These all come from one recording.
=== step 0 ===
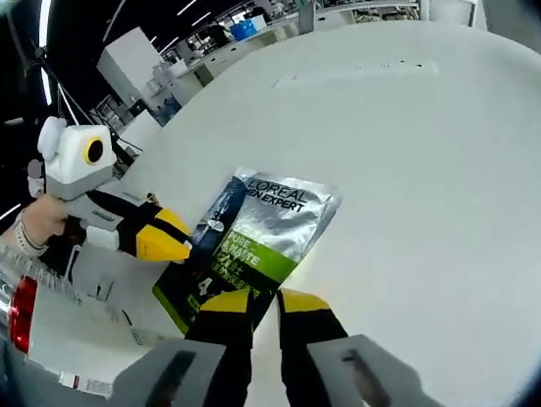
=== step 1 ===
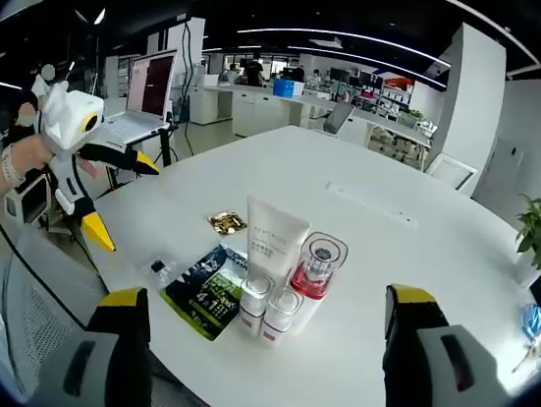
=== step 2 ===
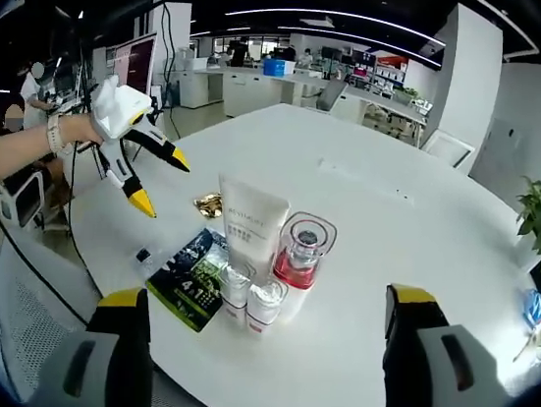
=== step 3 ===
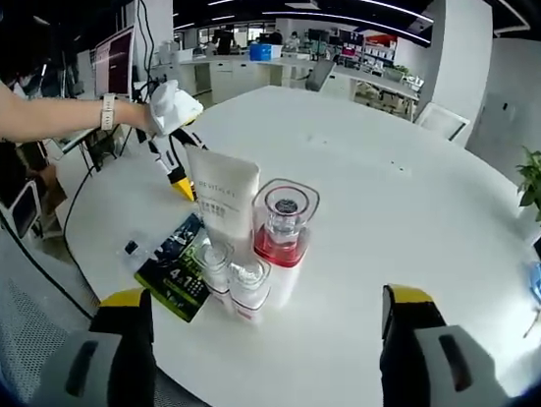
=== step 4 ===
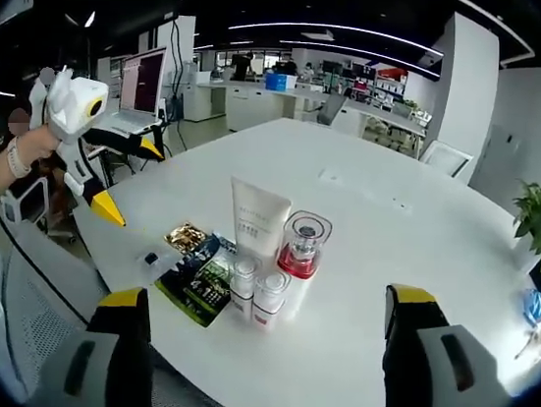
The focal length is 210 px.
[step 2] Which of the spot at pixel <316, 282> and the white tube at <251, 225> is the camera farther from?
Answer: The spot at pixel <316, 282>
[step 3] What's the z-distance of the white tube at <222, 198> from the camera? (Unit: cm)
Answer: 14.1 cm
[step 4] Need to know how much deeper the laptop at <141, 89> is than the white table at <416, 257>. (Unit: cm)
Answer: 16.3 cm
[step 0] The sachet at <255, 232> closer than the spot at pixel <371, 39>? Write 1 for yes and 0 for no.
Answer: 1
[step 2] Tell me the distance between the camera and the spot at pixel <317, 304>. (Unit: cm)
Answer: 26.0 cm
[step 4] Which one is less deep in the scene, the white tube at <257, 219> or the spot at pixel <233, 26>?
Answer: The white tube at <257, 219>
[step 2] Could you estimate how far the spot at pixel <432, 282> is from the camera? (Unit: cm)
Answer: 28.0 cm
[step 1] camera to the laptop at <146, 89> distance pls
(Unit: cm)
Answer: 53.4 cm
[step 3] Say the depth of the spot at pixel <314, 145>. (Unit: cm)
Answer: 51.8 cm
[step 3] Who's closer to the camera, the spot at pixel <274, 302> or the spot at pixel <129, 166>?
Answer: The spot at pixel <274, 302>
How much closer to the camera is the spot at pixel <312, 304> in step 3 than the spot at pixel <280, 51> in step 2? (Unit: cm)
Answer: 435.2 cm
